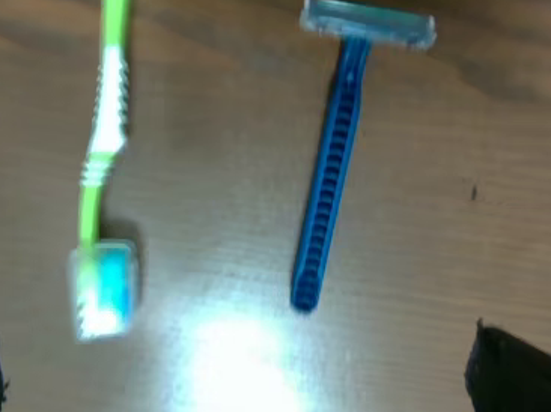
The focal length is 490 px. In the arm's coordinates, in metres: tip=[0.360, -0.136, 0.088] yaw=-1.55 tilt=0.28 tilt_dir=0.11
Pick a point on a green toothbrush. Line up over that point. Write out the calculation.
Green toothbrush: pixel (103, 259)
Going straight down, the gripper lands at: (229, 225)
Offset right in the image ~ -0.047 m
Offset up in the image ~ -0.011 m
Image right, in the arm's axes = (cos(yaw), sin(yaw)) = (cos(-1.55), sin(-1.55)) = (0.021, -1.000)
Image up, in the arm's axes = (-sin(yaw), cos(yaw)) = (1.000, 0.021)
Move = offset right * image right + offset up * image up = -0.047 * (0.021, -1.000) + (-0.011) * (1.000, 0.021) = (-0.012, 0.047) m
Target = tip + move = (0.360, -0.136) + (-0.012, 0.047) = (0.348, -0.089) m
Distance to move = sqrt((-0.012)**2 + 0.047**2) = 0.049 m
Lined up to begin with (within 0.02 m)? 0.049 >= 0.02, so no
